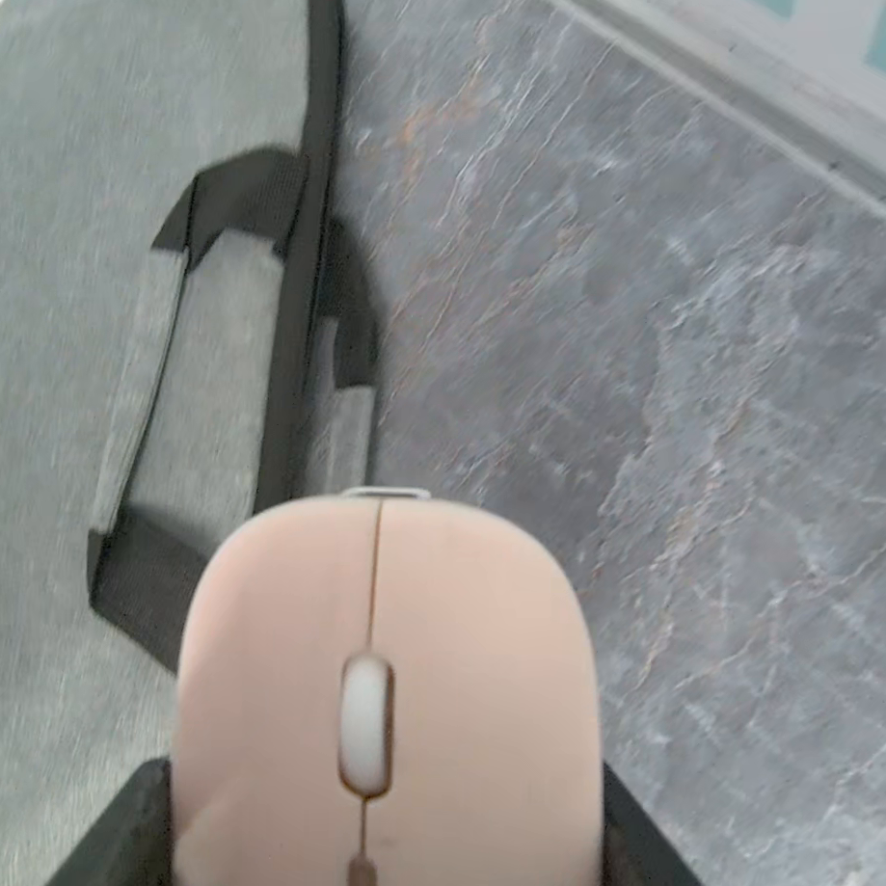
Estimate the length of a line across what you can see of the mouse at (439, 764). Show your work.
True span ~ 5.2 cm
Opposite edges: (172, 764), (602, 764)
Span in the image = 602 - 172 = 430 px
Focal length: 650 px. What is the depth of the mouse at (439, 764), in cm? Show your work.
Depth = focal length * true span / span in the image = 650 * 5.2 / 430 = 7.9 cm
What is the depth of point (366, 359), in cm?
25.2
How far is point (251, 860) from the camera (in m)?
0.075
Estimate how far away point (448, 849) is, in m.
0.074
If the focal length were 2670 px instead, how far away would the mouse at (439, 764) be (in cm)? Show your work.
Depth = focal length * true span / span in the image = 2670 * 5.2 / 430 = 32.3 cm
